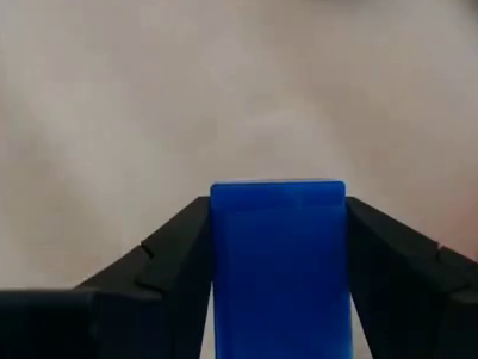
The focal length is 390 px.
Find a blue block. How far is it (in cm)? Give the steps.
Pixel: (279, 221)
Endpoints: (216, 274), (346, 268)
Size in the image = √((346 − 216)² + (274 − 268)²) = 130 px
Real size ≈ 3.1 cm
Distance = focal length × real size ÷ size in the image = 390 × 3.1 ÷ 130 = 9.3 cm
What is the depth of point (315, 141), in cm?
24.6
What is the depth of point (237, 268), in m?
0.091
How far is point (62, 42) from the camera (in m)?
0.232
